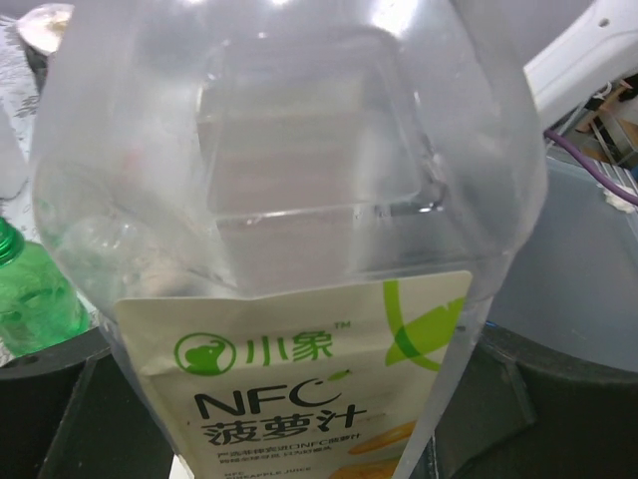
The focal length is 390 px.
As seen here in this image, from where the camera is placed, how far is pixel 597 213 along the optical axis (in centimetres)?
69.8

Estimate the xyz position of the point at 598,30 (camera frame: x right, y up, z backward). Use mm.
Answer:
(241, 178, -324)

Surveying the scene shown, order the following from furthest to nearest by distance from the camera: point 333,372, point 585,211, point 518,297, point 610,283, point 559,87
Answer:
point 585,211 → point 610,283 → point 518,297 → point 559,87 → point 333,372

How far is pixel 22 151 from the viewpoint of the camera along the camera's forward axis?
0.442m

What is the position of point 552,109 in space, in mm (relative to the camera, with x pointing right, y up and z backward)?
(228, 126, -364)

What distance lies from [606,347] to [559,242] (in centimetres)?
17.2

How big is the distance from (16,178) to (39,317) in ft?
0.699

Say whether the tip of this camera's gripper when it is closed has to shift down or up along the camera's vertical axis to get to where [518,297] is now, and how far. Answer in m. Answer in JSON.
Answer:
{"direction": "down", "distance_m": 0.056}

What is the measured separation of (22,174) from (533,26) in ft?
2.318

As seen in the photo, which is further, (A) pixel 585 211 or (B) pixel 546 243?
(A) pixel 585 211

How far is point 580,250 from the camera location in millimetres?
622

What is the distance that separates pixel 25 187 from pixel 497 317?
0.573 meters

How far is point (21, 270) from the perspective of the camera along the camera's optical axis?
0.788 ft

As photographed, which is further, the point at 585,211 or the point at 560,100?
the point at 585,211

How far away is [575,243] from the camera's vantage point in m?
0.629

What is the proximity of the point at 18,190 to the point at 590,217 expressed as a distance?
33.48 inches

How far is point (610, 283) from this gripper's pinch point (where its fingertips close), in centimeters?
64.7

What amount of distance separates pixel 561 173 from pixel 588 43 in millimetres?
477

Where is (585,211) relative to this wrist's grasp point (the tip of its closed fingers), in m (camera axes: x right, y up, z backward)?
(0.492, 0.075, -0.542)

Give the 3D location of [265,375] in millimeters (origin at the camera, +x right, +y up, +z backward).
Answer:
(-8, -24, -69)

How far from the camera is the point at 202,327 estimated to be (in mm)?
64

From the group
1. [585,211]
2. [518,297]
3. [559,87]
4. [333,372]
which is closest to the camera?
[333,372]

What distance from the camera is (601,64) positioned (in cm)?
32.8

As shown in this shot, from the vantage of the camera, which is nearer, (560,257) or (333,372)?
(333,372)

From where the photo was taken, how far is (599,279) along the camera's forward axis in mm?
595

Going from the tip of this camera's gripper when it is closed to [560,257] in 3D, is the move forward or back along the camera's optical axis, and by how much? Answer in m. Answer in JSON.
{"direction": "forward", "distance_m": 0.449}

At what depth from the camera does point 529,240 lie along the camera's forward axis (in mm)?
599
